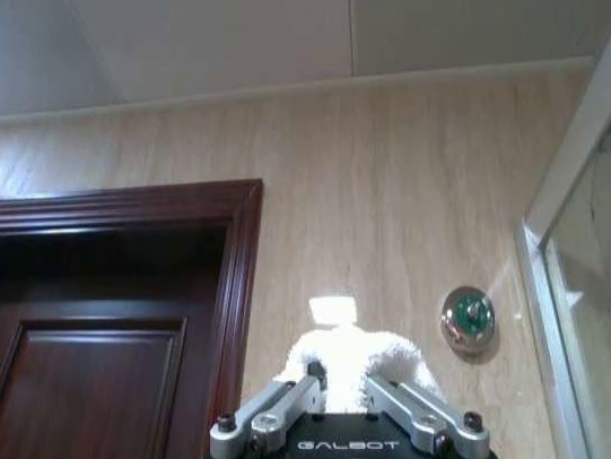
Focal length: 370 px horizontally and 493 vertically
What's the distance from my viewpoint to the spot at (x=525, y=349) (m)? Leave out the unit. 0.604
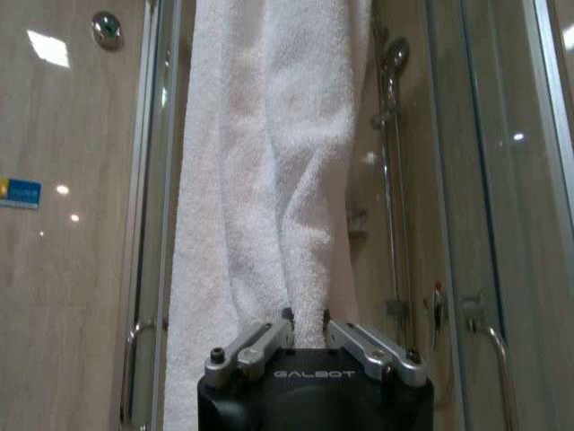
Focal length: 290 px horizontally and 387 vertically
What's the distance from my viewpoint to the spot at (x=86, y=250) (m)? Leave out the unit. 0.908
